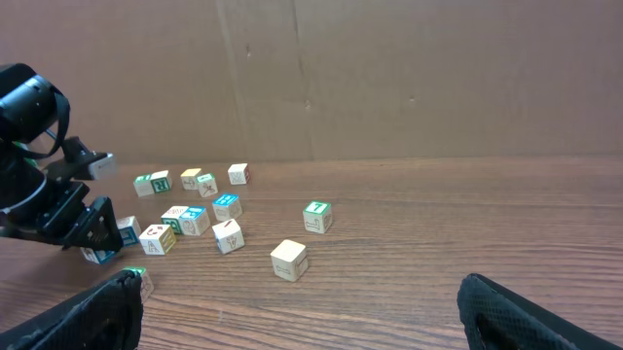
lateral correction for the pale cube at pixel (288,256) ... Left.
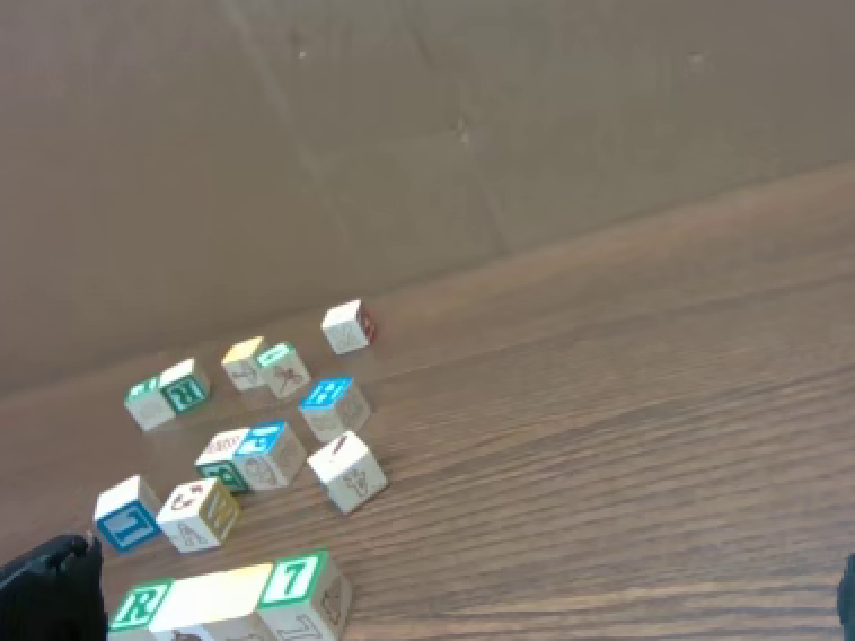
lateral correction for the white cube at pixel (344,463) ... Left.
